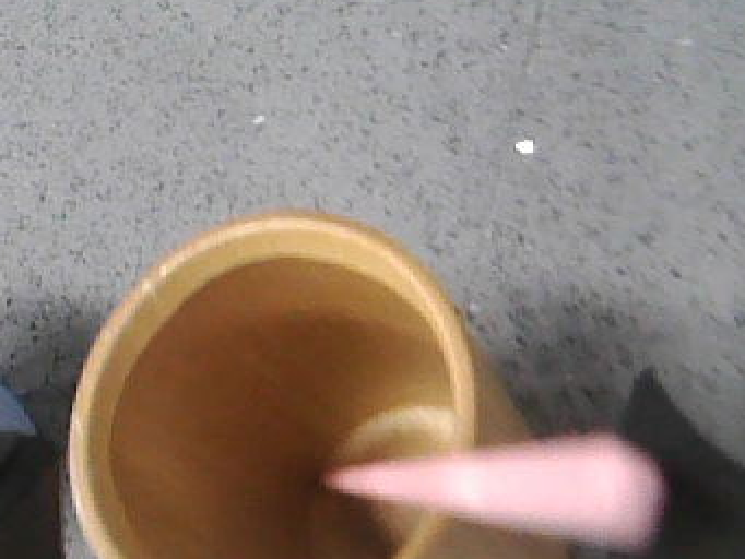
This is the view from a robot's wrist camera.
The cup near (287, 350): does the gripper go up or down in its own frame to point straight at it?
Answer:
down
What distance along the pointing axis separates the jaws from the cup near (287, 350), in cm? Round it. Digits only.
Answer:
13
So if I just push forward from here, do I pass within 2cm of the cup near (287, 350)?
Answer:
Nope.
